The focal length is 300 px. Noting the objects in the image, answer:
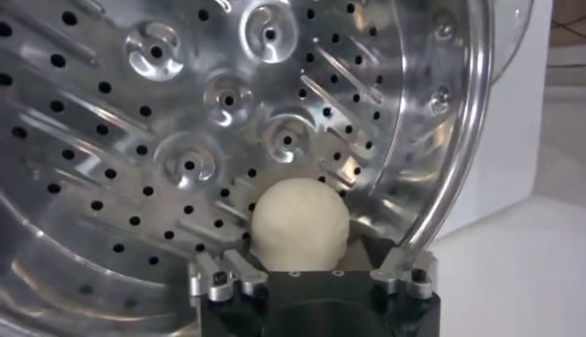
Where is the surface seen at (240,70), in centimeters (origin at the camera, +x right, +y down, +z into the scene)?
(-3.6, -6.7, 19.7)

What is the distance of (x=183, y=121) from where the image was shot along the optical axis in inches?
7.69

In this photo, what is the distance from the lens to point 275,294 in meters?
0.147

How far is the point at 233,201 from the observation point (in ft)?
0.733

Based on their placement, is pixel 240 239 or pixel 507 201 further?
pixel 507 201

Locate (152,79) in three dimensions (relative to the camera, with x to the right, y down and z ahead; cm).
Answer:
(-8.7, -5.7, 18.2)

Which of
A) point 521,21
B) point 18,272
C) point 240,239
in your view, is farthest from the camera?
point 521,21

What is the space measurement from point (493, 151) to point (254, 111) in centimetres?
48.0

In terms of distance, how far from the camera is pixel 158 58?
0.590 ft

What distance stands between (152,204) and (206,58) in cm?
10.4

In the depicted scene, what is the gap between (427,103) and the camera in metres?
0.221

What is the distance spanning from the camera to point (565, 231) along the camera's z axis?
1.644 ft

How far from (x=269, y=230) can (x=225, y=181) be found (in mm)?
50

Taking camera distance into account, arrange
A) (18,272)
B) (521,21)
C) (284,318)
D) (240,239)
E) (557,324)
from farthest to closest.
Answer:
(521,21) → (557,324) → (240,239) → (18,272) → (284,318)

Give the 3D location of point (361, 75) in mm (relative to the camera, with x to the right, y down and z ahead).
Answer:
(49, -74, 226)

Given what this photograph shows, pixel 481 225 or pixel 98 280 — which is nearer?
pixel 98 280

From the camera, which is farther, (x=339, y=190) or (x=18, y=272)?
(x=339, y=190)

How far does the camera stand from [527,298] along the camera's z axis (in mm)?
409

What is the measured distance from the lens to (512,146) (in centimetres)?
53.0

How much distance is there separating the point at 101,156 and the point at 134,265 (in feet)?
0.261

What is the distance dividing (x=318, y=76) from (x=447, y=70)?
0.086 m

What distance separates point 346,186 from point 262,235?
0.259 feet

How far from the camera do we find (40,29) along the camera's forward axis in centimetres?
15.7
